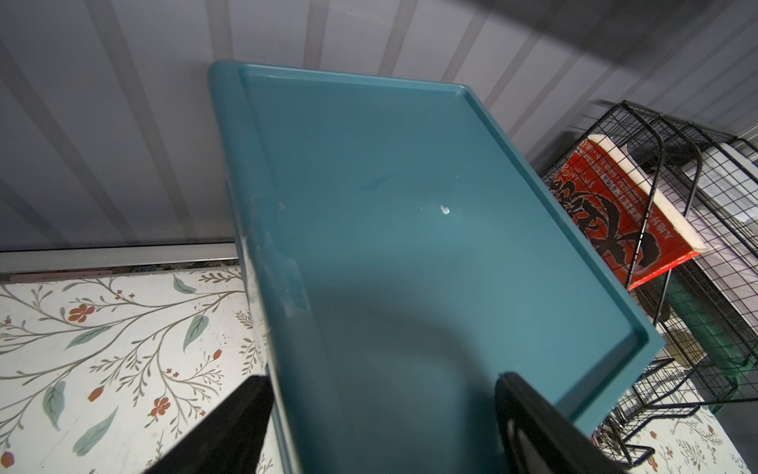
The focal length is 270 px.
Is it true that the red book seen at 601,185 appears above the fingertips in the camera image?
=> yes
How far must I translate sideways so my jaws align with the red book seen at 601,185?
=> 24.6 centimetres right
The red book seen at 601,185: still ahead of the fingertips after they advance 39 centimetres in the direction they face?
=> no
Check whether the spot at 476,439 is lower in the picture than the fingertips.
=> yes
